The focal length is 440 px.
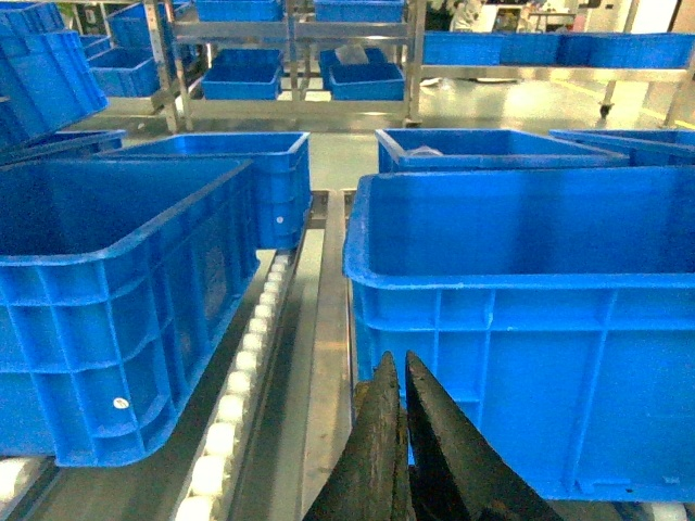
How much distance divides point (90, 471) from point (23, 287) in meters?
0.199

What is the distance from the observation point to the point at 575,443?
0.265 metres

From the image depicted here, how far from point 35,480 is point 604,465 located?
0.390 meters

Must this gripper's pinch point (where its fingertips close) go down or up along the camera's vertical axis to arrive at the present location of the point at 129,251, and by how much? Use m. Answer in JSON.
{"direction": "up", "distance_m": 0.035}

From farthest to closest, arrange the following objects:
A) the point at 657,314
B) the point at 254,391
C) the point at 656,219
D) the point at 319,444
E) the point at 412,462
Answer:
the point at 656,219
the point at 254,391
the point at 319,444
the point at 657,314
the point at 412,462

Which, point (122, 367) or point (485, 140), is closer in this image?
point (122, 367)

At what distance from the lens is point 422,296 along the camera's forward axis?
0.233 meters

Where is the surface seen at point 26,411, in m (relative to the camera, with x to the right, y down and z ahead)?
(-0.224, 0.096, 0.296)

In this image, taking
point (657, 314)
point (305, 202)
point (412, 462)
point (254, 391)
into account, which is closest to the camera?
point (412, 462)

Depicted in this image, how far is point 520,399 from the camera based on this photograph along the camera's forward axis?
25.7 cm

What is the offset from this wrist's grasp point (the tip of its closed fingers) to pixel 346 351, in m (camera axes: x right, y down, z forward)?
(-0.019, 0.057, 0.334)

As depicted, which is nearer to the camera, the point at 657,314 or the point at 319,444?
the point at 657,314

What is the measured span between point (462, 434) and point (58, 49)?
1.057 meters

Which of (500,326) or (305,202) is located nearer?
(500,326)

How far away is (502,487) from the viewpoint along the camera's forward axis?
65mm

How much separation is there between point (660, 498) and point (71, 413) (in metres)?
0.383

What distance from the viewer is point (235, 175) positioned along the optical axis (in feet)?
1.749

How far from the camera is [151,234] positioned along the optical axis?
0.304m

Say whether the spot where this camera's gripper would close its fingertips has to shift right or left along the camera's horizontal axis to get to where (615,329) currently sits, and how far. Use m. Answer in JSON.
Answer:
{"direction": "right", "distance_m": 0.127}

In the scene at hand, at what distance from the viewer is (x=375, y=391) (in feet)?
0.277

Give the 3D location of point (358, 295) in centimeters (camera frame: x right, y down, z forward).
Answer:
(0.1, 1.4, 25.0)

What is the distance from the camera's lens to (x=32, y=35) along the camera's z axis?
2.573 ft

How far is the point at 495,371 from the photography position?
0.250 metres

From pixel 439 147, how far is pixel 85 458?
0.906 metres

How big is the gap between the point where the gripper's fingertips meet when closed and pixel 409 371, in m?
0.009

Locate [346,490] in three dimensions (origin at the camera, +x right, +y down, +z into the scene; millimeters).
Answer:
(-2, 33, 65)

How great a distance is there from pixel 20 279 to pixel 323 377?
0.237 metres
